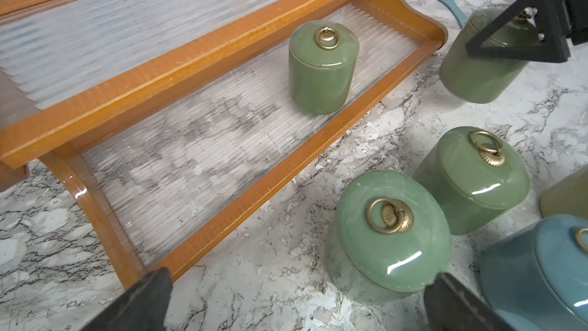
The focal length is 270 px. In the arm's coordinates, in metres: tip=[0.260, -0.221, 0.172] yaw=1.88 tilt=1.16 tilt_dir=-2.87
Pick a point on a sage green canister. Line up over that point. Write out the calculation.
Sage green canister: pixel (479, 78)
Where the gripper would land: (281, 330)
Offset right in the image ≈ 0.201 m
Offset up in the image ≈ 0.197 m
Image right, in the arm's axes = (cos(yaw), sin(yaw)) = (cos(1.88), sin(1.88)) = (-0.304, 0.953)
Image up, in the arm's axes = (-sin(yaw), cos(yaw)) = (-0.953, -0.304)
Move = offset right × image right + offset up × image up = 0.201 × (-0.304, 0.953) + 0.197 × (-0.953, -0.304) = (-0.249, 0.132) m
Target = tip + move = (0.260, -0.221) + (-0.249, 0.132) = (0.011, -0.089) m
Distance to move = √((-0.249)² + 0.132²) = 0.282 m
Lined up before moving (within 0.02 m)? 0.282 ≥ 0.02, so no
